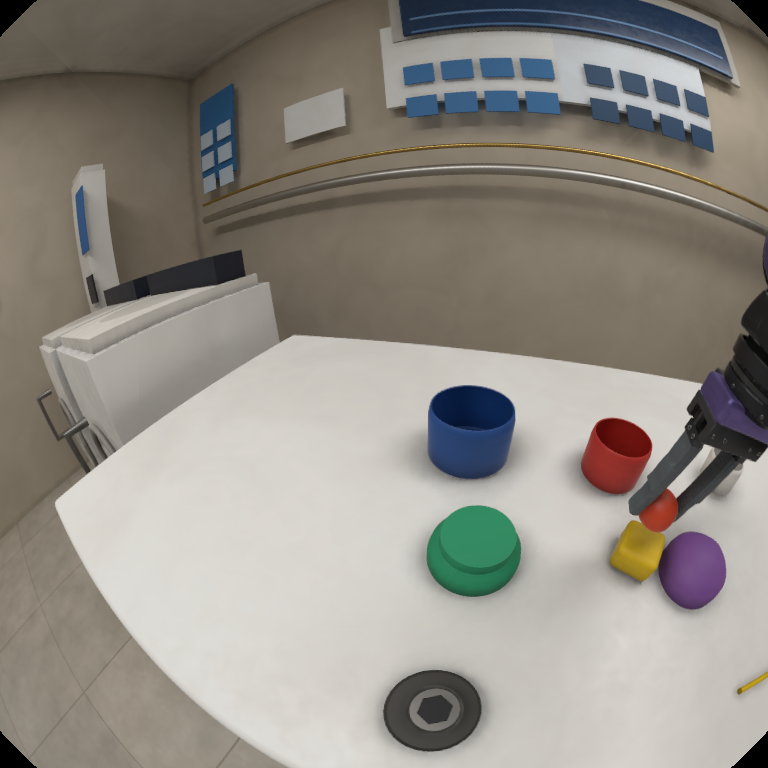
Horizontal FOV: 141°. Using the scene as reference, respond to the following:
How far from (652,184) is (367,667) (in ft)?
6.18

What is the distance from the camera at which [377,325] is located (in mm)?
2026

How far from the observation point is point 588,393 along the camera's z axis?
54.7cm

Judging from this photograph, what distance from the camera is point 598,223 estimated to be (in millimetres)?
1209

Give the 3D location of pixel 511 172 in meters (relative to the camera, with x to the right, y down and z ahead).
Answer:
(0.602, -0.999, 1.153)

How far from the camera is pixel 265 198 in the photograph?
5.525 ft

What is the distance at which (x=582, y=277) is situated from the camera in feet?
4.54

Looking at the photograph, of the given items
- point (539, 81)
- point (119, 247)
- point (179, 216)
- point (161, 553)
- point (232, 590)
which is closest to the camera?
point (232, 590)

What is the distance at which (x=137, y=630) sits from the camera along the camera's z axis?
0.601ft

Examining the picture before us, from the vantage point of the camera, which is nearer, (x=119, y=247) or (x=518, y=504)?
(x=518, y=504)

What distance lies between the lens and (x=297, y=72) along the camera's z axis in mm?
1301

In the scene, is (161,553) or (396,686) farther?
(161,553)

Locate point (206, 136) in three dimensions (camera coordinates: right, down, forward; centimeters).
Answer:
(-142.3, -198.4, 165.2)

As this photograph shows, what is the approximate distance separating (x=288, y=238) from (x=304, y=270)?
0.27 m

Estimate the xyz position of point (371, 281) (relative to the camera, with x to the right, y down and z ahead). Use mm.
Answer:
(-79, -646, 1894)

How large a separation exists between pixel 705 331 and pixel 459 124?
6.100ft

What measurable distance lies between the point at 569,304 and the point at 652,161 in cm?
100.8

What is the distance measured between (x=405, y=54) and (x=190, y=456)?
2074 mm

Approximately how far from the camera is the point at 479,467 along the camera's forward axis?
0.38 meters

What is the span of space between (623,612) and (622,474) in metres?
0.17

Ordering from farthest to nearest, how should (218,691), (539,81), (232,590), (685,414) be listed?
(539,81), (685,414), (232,590), (218,691)

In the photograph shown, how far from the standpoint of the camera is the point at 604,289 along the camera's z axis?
4.441 feet
